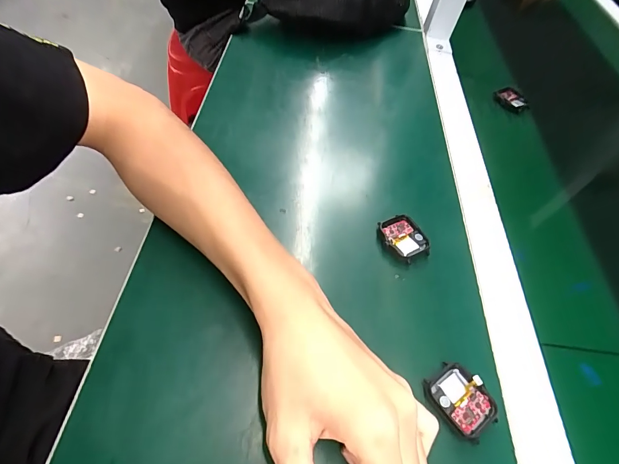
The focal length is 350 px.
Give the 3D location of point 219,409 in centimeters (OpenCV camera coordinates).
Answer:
(-6.2, 12.2, 24.4)

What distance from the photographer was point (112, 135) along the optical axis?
297mm

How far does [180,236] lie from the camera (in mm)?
301

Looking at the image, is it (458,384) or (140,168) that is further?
(140,168)

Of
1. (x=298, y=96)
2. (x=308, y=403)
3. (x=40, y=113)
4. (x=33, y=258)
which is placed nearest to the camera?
(x=308, y=403)

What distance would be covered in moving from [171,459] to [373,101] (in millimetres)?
417

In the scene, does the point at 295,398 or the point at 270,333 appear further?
the point at 270,333

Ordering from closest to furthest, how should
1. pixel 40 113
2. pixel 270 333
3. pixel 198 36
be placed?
1. pixel 270 333
2. pixel 40 113
3. pixel 198 36

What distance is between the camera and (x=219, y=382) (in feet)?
0.831

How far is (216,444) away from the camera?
233 millimetres

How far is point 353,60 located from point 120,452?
0.521 meters

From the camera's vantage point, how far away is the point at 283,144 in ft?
1.331

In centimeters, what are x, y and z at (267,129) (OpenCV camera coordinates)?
(-4.9, -12.0, 41.1)

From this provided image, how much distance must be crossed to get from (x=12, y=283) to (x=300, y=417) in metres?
1.203

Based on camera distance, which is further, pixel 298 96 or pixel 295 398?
pixel 298 96

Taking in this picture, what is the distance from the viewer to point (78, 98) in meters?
0.285

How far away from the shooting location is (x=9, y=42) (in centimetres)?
25.0

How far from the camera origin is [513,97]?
0.495 m

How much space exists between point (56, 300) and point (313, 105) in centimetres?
102.4

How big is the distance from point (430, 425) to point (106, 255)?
1.140 m

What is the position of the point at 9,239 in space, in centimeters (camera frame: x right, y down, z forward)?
(-93.2, 2.4, 109.5)

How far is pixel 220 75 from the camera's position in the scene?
1.561 ft
